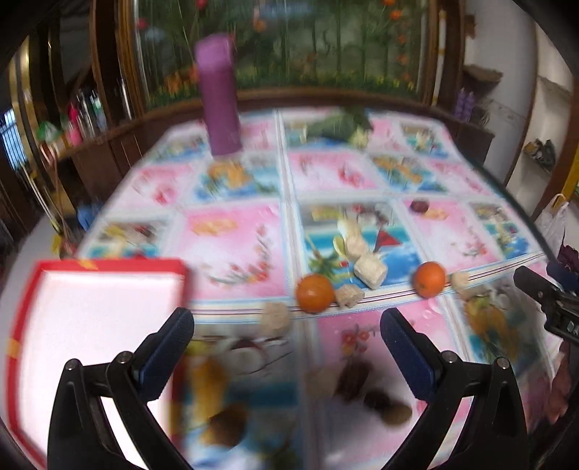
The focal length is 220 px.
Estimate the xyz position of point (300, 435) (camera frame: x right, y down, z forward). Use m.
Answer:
(0.009, 0.131, 0.111)

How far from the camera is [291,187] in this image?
30.0 centimetres

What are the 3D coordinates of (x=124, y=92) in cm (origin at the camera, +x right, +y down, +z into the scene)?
(-103.5, -96.8, 87.1)

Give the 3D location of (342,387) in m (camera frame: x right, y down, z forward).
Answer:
(0.040, 0.104, 0.135)

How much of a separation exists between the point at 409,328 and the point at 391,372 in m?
0.086

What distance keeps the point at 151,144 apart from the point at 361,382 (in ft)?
5.053

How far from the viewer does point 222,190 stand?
0.988 ft

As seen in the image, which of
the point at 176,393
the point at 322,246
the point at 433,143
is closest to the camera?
the point at 176,393

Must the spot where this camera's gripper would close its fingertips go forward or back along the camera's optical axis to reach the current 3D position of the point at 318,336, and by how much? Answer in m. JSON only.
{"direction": "forward", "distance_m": 0.034}

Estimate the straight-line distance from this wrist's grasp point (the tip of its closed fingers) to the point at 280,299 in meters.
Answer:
0.059

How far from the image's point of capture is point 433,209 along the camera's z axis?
27.0cm

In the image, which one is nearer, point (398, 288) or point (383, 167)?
point (398, 288)

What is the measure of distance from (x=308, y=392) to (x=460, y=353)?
140 mm

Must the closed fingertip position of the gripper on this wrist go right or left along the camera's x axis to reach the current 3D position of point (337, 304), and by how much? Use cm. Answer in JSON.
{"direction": "right", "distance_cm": 4.3}

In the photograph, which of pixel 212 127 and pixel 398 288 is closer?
pixel 398 288

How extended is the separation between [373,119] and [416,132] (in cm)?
12.0

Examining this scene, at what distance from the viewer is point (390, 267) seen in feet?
0.677

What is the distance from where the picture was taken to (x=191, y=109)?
1001mm

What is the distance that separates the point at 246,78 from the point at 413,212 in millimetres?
1212

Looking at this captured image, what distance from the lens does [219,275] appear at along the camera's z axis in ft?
0.674

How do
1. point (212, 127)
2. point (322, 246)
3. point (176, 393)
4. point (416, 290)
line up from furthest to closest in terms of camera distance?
1. point (212, 127)
2. point (322, 246)
3. point (416, 290)
4. point (176, 393)

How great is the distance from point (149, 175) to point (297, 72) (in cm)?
109.4

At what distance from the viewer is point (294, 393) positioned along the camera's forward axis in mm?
134

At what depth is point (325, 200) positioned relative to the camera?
278 millimetres

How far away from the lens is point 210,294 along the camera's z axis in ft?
0.628

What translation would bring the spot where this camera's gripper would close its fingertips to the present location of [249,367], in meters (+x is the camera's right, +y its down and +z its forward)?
(-0.028, 0.058, 0.017)

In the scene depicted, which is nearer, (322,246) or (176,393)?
(176,393)
